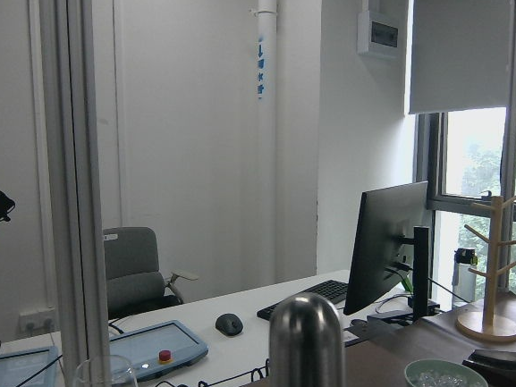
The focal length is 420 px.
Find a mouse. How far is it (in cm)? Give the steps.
Pixel: (229, 323)
Endpoints: (215, 324), (242, 324)
Size in the image = 242 - 215 = 27 px
True size: about 8.7 cm
Distance = focal length * true size / size in the image = 420 * 8.7 / 27 = 135.3 cm
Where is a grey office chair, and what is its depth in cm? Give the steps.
Pixel: (133, 270)
Endpoints: (147, 227), (152, 305)
Size in the image = sqrt((152 - 147)^2 + (305 - 227)^2) = 78 px
True size: about 41.3 cm
Distance = focal length * true size / size in the image = 420 * 41.3 / 78 = 222.4 cm
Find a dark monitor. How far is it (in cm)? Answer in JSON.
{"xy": [389, 243], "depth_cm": 116.9}
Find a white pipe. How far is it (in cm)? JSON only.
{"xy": [266, 117], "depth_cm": 277.5}
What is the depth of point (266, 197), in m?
2.84
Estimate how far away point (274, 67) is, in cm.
273.8
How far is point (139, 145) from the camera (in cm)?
262.2
